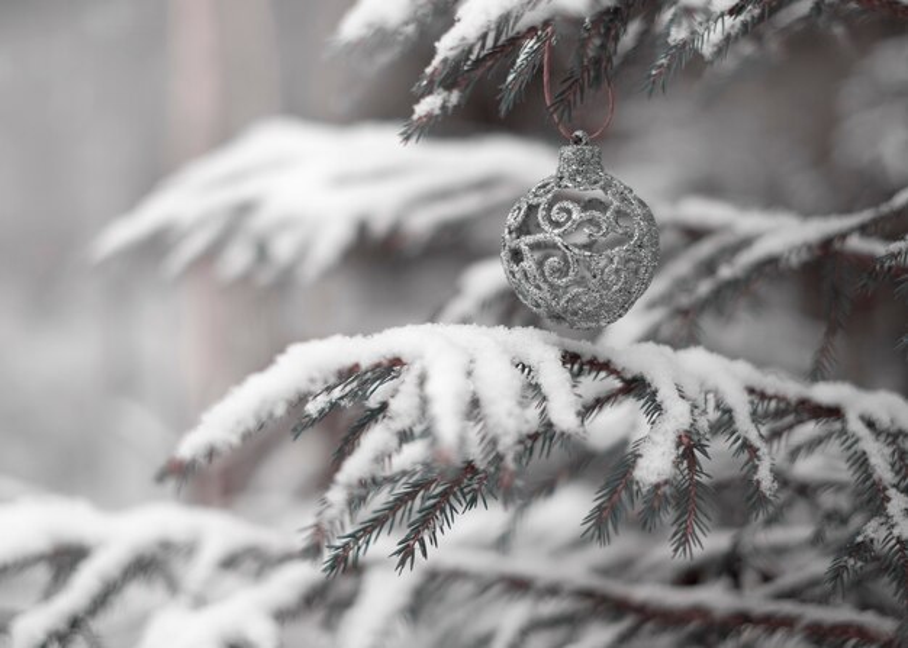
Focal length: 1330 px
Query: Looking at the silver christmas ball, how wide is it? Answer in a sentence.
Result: A grasp on the silver christmas ball requires a jaw opening of about 5.8 centimetres.
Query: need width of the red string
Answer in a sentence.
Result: The physical width of the red string comes out to 2.5 centimetres.
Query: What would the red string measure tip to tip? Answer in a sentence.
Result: In real life, the red string is about 4.4 centimetres long.
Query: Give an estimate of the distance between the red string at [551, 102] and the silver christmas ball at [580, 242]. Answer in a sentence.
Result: The Euclidean distance from the red string at [551, 102] to the silver christmas ball at [580, 242] measures 5.4 centimetres.
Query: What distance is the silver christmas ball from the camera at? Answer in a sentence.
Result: The camera is separated from the silver christmas ball by 49.7 centimetres.
